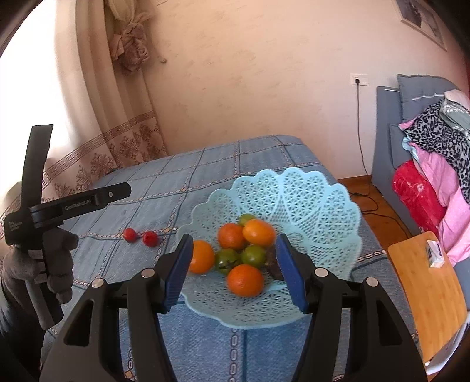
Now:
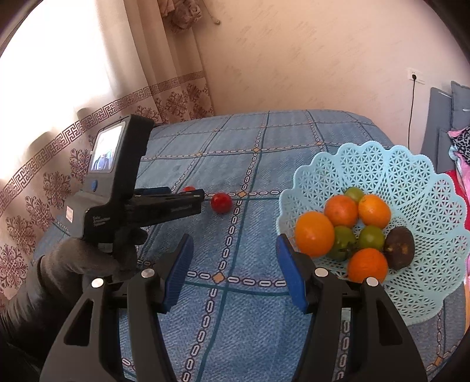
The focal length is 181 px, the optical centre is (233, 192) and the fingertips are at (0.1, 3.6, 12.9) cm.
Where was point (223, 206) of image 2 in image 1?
[150, 241]
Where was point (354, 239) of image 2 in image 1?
[235, 258]
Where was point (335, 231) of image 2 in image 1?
[219, 253]
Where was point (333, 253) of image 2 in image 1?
[218, 270]
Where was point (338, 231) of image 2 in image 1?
[222, 252]
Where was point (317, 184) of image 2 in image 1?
[215, 216]
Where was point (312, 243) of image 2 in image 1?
[192, 265]
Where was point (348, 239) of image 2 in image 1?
[228, 259]
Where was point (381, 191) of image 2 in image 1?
[278, 211]
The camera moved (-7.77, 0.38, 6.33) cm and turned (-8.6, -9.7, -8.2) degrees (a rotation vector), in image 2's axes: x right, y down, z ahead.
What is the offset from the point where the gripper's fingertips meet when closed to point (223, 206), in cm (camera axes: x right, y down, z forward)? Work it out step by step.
Same point in image 1: (150, 241)
Lens distortion: too large to triangulate
Estimated depth ≈ 21.7 cm
Right of the camera = (x - centre x) × depth / focal length = (223 - 233) × 21.7 / 181 = -1.2 cm
Down from the camera = (y - centre y) × depth / focal length = (206 - 192) × 21.7 / 181 = 1.7 cm
Offset = (right, down, depth) - fingertips = (-1.2, 1.7, 21.7) - (0.1, 3.6, 12.9) = (-1.3, -1.9, 8.8) cm
Would the fingertips close on that exact spot? no
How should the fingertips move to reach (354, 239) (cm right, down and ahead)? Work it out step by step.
Same point in image 1: (235, 258)
Lens distortion: too large to triangulate
Estimated depth ≈ 12.6 cm
Right of the camera ≈ 10.3 cm
Down from the camera ≈ 4.0 cm
Offset = (right, down, depth) - fingertips = (10.3, 4.0, 12.6) - (0.1, 3.6, 12.9) = (10.2, 0.4, -0.3) cm
Would the fingertips close on that exact spot? no
